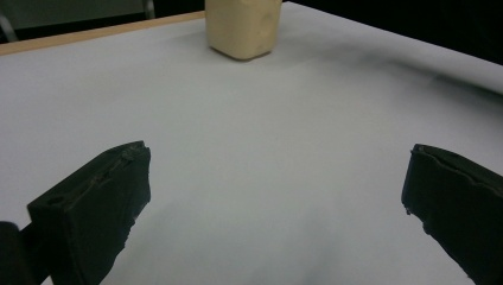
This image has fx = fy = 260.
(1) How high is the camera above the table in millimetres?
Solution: It's 152 millimetres up.
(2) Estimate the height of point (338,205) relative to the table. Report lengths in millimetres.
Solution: It's 0 millimetres up.
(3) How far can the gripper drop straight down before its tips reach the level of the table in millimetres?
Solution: The drop is 74 millimetres.
